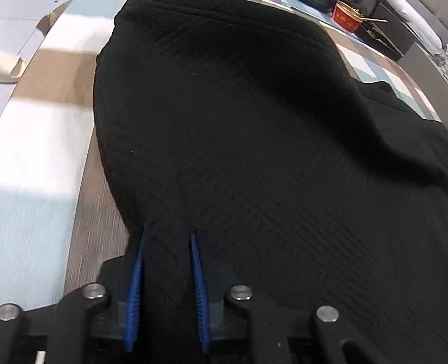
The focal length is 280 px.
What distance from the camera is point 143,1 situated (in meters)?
0.187

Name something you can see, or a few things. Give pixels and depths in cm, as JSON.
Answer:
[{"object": "black ribbed knit garment", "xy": [269, 150], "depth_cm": 19.9}]

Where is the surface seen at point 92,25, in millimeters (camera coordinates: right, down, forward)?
(-131, -163, 241)

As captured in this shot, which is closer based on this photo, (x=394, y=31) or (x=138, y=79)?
(x=138, y=79)

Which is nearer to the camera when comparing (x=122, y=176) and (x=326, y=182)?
(x=122, y=176)

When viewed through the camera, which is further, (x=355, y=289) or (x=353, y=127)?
(x=353, y=127)

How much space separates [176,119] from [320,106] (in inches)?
5.04

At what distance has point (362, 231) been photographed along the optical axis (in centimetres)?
19.7

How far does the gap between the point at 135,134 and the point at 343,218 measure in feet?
0.506

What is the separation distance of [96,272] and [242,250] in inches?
3.11

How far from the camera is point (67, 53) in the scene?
20.7cm

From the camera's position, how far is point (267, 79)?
0.732ft

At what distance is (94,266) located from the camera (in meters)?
0.134

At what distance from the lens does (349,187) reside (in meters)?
0.215

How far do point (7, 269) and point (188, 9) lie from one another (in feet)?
0.724

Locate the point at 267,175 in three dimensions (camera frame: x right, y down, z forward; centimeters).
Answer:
(2.9, -0.4, 18.7)

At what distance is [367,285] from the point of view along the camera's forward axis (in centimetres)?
17.4

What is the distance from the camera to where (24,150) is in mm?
148
